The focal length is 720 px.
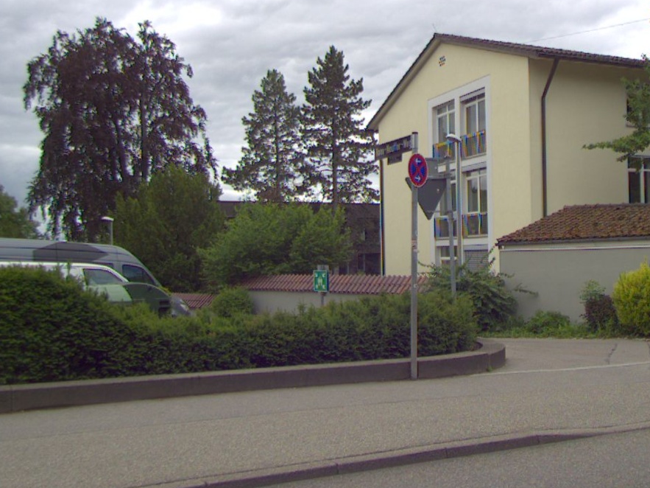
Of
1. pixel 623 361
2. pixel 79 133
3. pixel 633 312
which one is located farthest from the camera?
pixel 79 133

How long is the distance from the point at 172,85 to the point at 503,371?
51.2 m

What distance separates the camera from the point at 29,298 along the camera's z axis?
25.8 feet

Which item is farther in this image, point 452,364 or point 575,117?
point 575,117

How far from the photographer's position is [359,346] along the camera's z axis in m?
9.55

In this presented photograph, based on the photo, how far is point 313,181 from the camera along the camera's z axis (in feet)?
209

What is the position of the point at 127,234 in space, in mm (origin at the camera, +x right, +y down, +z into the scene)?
(-10187, -492, 38660)

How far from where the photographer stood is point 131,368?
8314mm

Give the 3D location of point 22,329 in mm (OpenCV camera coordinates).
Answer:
(-3097, 845, 7758)

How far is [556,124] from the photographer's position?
24.8 metres

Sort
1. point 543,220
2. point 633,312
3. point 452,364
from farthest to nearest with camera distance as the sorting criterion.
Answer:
point 543,220, point 633,312, point 452,364

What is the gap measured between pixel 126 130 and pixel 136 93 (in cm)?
246

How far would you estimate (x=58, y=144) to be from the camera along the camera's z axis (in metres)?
49.8

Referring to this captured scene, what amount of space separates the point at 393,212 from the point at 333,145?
28089 mm

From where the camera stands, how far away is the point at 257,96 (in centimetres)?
5862

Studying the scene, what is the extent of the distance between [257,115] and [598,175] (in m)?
37.3

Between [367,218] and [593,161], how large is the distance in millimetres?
35449

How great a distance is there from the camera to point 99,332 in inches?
329

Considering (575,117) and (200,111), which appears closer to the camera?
(575,117)

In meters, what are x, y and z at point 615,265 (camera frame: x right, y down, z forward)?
(7.07, 0.50, 17.11)

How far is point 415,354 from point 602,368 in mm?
2941

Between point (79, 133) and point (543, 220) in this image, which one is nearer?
point (543, 220)

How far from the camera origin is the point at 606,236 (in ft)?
57.1
